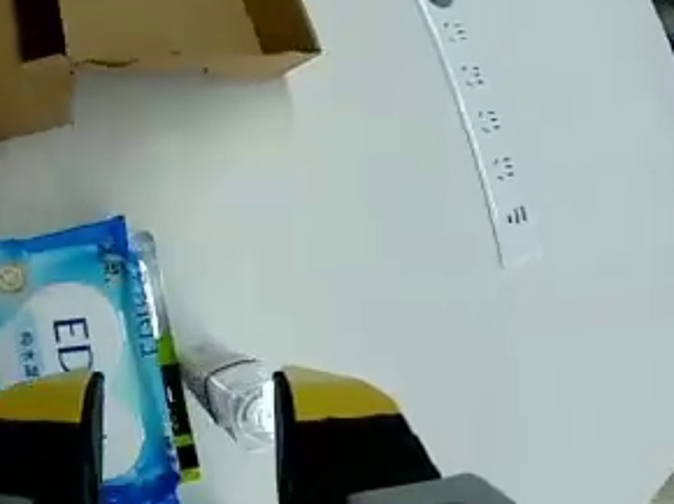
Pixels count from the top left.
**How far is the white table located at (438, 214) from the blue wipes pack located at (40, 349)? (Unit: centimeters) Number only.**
28.8

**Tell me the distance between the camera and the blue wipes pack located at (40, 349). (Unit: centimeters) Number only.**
21.4

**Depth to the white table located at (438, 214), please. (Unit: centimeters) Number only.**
37.5

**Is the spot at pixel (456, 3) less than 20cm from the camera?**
No

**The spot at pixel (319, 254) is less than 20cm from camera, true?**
No

